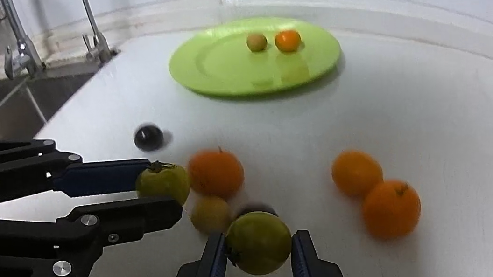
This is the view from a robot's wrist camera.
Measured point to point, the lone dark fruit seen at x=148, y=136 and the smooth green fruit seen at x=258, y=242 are 17.7 centimetres apart.
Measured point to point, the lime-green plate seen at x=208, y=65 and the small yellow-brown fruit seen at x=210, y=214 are 23.8 centimetres apart.
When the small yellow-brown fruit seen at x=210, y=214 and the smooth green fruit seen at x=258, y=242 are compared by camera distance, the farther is the small yellow-brown fruit.
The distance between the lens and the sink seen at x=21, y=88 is 51.7 centimetres.
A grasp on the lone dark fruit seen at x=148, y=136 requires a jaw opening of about 2.8 centimetres.
